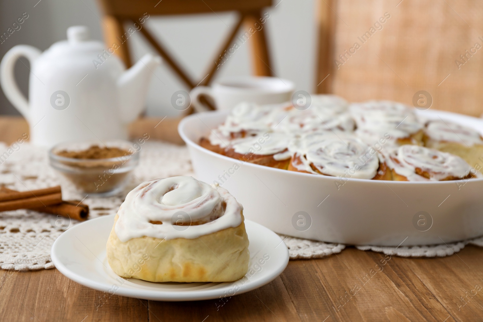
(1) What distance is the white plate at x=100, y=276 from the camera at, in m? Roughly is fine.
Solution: 0.43 m
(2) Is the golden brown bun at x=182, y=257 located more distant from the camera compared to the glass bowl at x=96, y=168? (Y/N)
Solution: N
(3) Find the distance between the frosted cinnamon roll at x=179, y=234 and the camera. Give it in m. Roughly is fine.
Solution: 0.42 m
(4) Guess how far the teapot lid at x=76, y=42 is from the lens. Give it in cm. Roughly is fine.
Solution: 74 cm
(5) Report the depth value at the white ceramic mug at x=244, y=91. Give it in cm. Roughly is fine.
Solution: 77 cm
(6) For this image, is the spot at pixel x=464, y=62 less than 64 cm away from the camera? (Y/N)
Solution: N
